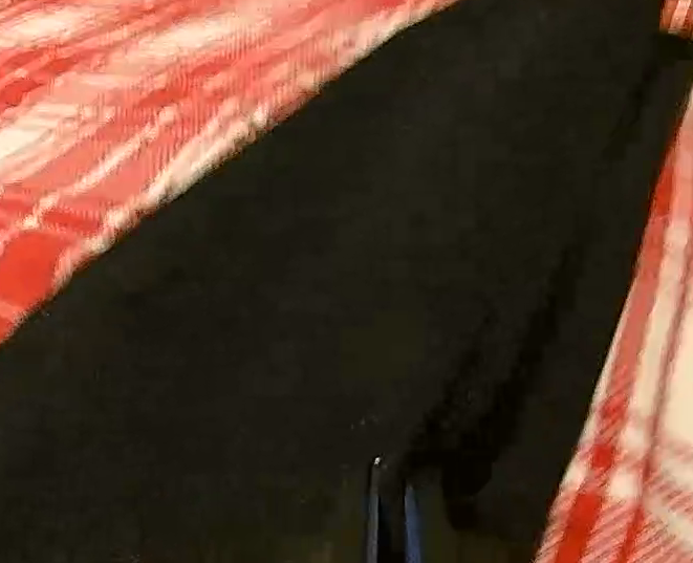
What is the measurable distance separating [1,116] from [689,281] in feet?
1.128

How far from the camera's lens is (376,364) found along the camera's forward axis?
0.155 m

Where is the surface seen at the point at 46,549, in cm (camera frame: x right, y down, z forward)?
(-6.6, 5.7, 12.0)

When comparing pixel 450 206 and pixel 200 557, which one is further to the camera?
pixel 450 206

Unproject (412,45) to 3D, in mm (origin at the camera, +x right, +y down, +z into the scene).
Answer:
(28, -103, 267)

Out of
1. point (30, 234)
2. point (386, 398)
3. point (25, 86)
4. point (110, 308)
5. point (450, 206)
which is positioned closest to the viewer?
point (386, 398)

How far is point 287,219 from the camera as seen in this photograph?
193 millimetres

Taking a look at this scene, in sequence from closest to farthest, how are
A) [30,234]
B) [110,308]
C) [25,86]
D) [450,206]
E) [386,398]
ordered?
[386,398] < [110,308] < [450,206] < [30,234] < [25,86]

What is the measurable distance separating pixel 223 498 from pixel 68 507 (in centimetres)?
3.6

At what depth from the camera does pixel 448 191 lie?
0.197m

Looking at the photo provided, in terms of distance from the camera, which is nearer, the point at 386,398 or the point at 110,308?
the point at 386,398

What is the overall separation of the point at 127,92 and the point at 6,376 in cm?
21.4

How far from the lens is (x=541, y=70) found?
0.246 meters

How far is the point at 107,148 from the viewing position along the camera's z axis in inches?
10.71

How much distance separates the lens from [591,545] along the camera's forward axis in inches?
5.09

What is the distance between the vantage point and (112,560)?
12.0 centimetres

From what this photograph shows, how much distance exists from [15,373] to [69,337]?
0.018m

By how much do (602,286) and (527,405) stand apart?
0.048 metres

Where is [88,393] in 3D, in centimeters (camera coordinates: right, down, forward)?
(-6.5, 2.7, 15.1)

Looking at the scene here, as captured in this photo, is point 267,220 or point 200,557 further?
point 267,220

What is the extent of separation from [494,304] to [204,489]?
0.087 meters

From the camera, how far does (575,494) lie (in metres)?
0.137

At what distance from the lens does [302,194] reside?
7.90 inches
